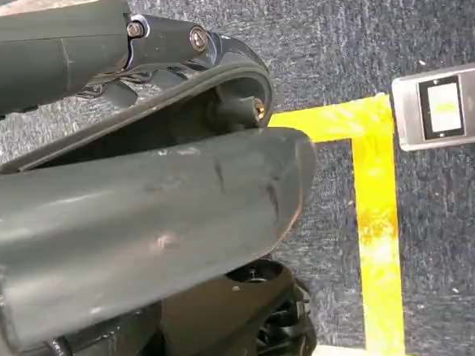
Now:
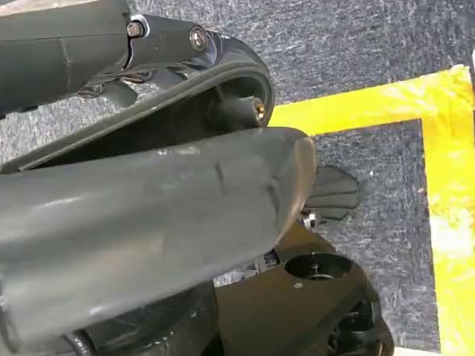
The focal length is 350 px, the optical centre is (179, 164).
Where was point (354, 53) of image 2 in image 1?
[295, 77]
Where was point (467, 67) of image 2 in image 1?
[387, 96]
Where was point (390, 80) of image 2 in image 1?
[325, 102]
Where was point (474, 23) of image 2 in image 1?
[393, 58]
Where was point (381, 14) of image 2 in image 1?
[317, 43]
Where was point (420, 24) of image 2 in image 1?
[350, 55]
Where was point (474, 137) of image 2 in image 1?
[393, 157]
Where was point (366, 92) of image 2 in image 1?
[305, 112]
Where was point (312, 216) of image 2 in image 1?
hidden
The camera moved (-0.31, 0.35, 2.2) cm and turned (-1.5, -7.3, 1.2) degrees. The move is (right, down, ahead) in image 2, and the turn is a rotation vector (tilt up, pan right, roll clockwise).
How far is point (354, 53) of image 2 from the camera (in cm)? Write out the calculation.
Match in image 1: (295, 77)
Lens distortion: small
Corrected for the turn = (295, 77) rotated by (1.5, 7.3, -1.2) degrees = (346, 59)
Shift in x = 346 - 354 = -8 px, too small to triangulate
Estimated depth ≈ 52.3 cm
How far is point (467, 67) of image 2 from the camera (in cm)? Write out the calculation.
Match in image 1: (387, 96)
Lens distortion: small
Corrected for the turn = (387, 96) rotated by (1.5, 7.3, -1.2) degrees = (452, 74)
Shift in x = 452 - 467 = -15 px
Pixels from centre = 452 - 179 = 273 px
Depth = (focal length · move right - pixels from centre · move ahead) / shift = (350 · (-0.31) - 273 · 2.2) / (-15) = (-108.5 - 600.6) / (-15) = -709.1 / (-15) = 47.3 cm
